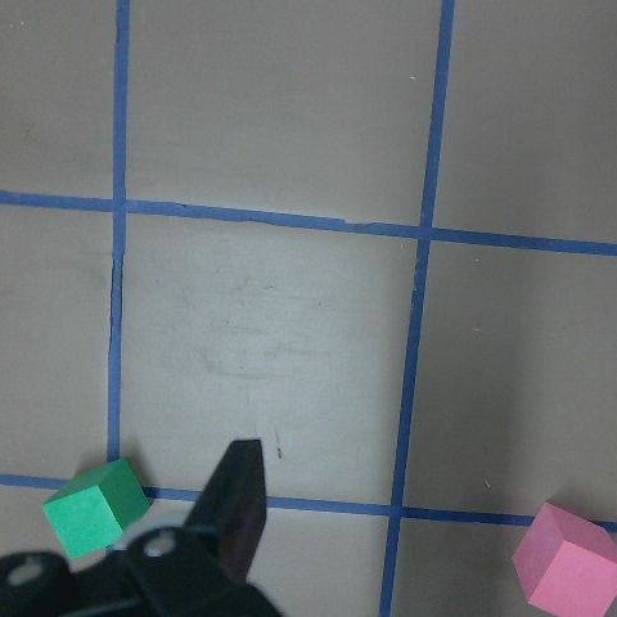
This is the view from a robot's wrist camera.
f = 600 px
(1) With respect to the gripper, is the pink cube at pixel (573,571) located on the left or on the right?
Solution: Right.
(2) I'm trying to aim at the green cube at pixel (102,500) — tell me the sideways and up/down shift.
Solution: Left by 0.240 m and down by 0.164 m.
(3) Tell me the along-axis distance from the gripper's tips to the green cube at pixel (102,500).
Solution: 0.256 m.
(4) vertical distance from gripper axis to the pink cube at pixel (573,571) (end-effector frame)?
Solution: Down by 0.224 m.
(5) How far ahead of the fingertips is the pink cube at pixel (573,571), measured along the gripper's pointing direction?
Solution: 0.265 m.
